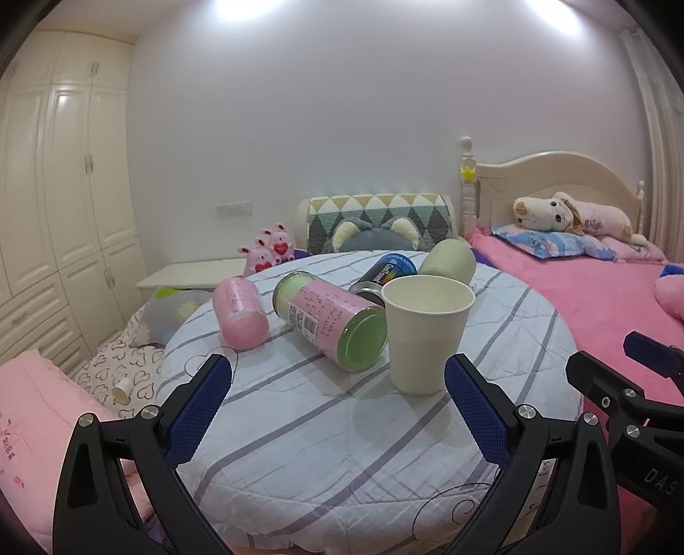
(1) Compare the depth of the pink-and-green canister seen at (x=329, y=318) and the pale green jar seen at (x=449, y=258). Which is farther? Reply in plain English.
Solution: My answer is the pale green jar.
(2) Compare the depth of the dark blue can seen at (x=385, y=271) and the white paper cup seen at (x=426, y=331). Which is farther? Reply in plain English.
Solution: My answer is the dark blue can.
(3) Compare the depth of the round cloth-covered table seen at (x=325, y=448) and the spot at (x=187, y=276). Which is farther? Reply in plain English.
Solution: My answer is the spot at (x=187, y=276).
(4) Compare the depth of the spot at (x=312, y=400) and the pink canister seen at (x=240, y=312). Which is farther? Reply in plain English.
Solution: My answer is the pink canister seen at (x=240, y=312).
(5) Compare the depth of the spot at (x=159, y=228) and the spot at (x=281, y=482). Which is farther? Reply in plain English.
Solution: My answer is the spot at (x=159, y=228).
